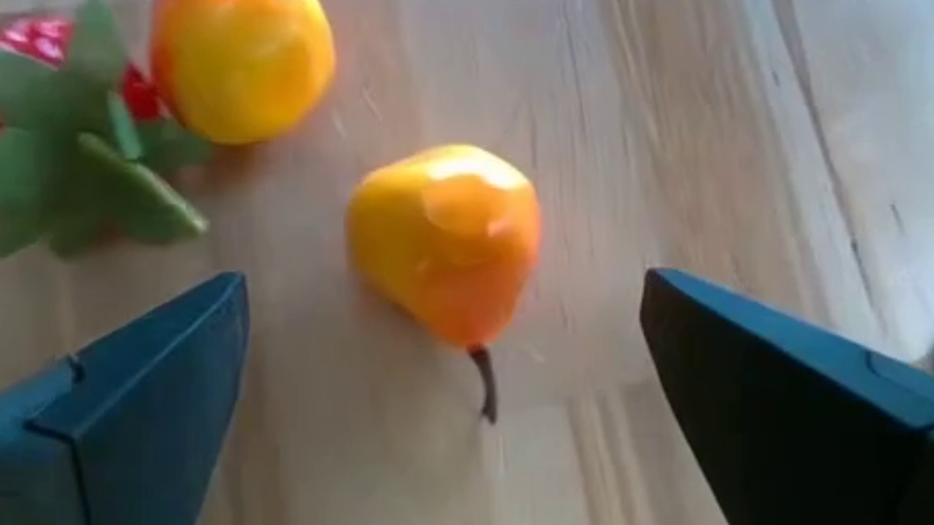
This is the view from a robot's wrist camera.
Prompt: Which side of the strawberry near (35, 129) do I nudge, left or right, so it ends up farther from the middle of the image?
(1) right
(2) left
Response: 1

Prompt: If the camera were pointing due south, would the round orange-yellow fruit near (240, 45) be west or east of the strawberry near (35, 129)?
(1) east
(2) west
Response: 2

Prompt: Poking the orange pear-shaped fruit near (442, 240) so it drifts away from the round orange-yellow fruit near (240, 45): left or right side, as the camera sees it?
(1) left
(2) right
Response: 1

